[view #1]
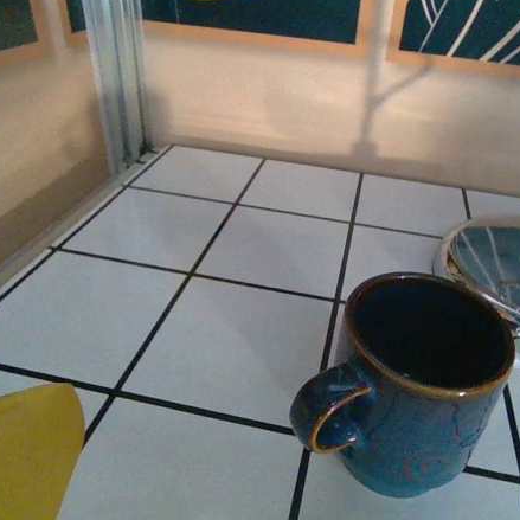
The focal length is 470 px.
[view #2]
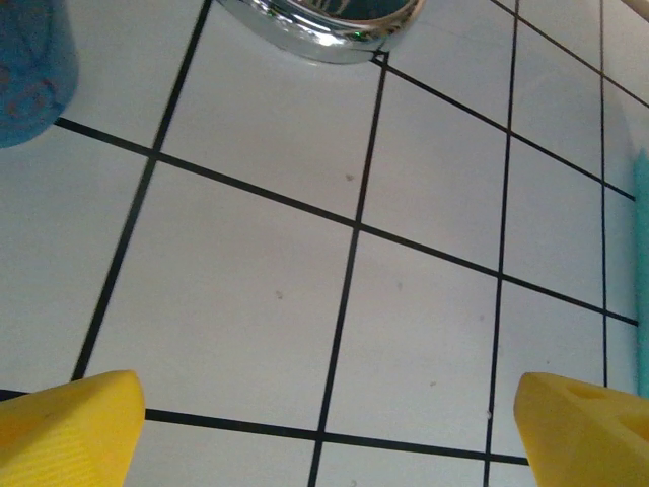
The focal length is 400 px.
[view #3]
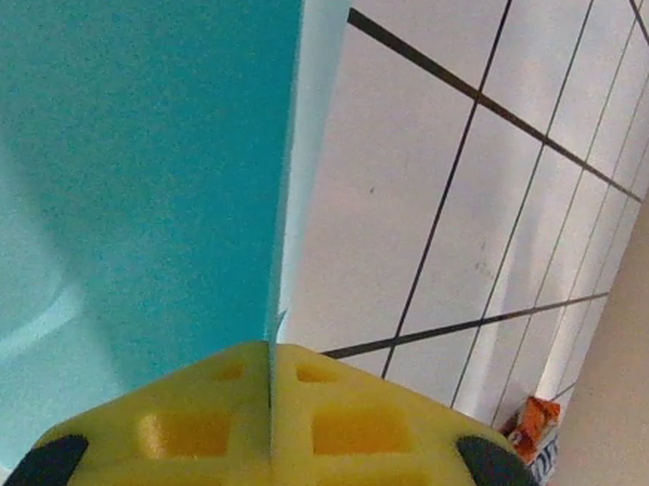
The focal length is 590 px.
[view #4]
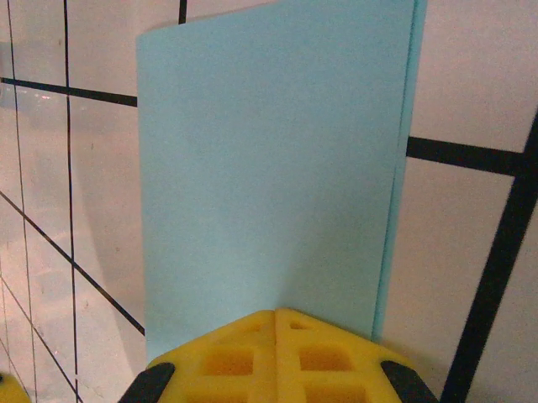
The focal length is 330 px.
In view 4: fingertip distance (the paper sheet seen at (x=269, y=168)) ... 45 millimetres
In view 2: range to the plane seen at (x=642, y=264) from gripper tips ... 320 millimetres
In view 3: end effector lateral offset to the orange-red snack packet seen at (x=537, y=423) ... right 203 millimetres
